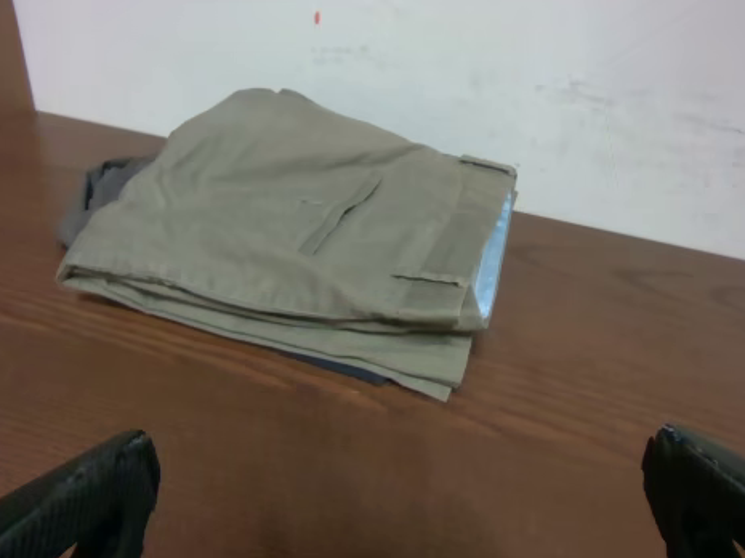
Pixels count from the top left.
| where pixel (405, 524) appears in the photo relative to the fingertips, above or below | Below |
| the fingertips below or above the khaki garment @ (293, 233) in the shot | Below |
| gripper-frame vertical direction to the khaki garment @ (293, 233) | Down |
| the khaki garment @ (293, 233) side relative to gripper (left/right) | Left |
